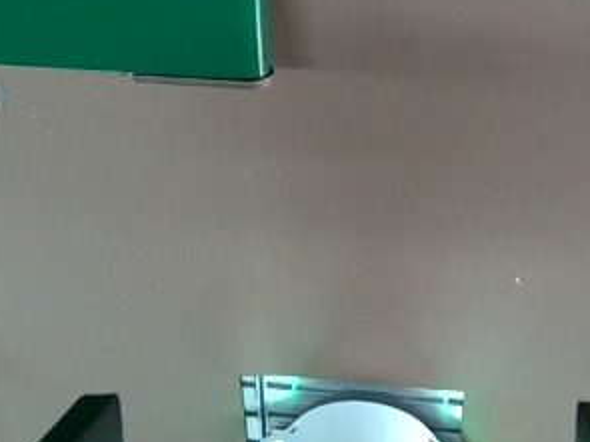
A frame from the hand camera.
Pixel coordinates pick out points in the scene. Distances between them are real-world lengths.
- distance the spot at pixel (349, 121) to the spot at pixel (533, 247): 17.3 cm.
- the spot at pixel (533, 247) distance from viewpoint: 57.9 cm.
- sensor-to-spot at pixel (105, 351) distance: 73.3 cm.
- farthest of the spot at pixel (83, 405) and the spot at pixel (349, 121): The spot at pixel (349, 121).
